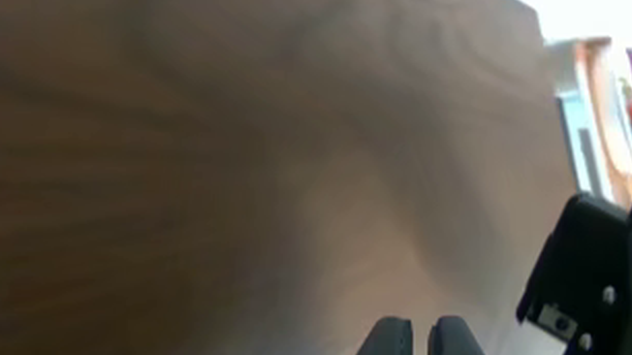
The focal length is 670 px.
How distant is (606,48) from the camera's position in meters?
1.281

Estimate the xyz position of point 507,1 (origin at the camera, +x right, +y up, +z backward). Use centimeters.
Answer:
(23.5, 21.7, -79.0)

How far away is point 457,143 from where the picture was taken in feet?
1.794

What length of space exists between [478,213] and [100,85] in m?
0.385

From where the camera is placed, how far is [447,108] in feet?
1.775

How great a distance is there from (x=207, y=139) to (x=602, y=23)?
100.1 cm

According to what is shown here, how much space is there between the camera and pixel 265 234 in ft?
1.027

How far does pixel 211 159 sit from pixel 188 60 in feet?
0.139

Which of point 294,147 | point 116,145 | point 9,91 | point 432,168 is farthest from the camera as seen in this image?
point 432,168

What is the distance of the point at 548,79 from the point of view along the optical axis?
0.916 metres

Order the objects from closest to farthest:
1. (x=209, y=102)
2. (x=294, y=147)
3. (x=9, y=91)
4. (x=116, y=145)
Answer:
(x=9, y=91) < (x=116, y=145) < (x=209, y=102) < (x=294, y=147)

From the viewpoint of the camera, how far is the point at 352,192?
38.5cm

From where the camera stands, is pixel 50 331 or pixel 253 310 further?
pixel 253 310

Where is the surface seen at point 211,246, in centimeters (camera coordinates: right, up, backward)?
(-4.0, -2.7, -28.3)

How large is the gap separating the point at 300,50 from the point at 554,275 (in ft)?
0.584

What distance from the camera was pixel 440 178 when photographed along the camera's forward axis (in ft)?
1.646

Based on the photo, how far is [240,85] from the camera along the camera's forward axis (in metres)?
0.315

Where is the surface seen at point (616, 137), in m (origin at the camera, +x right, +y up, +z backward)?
(0.578, 0.075, -1.224)

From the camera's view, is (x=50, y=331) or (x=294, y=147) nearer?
(x=50, y=331)

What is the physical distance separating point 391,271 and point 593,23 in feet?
2.823

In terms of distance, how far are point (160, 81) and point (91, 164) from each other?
48 millimetres

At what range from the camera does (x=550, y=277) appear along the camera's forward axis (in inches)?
10.76

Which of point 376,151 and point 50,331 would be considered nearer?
point 50,331
